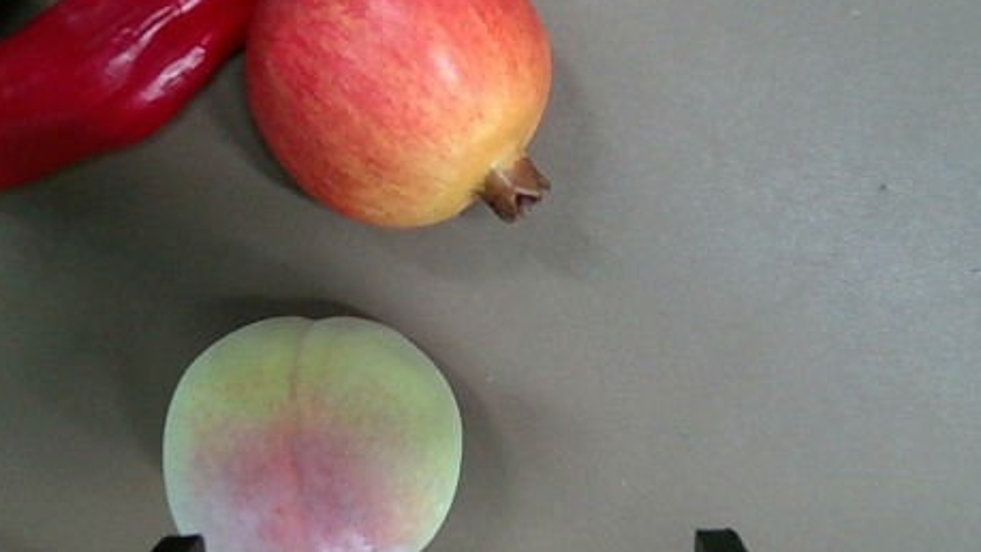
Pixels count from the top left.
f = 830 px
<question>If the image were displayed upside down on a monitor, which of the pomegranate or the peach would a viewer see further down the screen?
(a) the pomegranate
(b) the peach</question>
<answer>a</answer>
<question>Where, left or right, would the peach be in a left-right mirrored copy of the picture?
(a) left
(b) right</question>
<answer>b</answer>
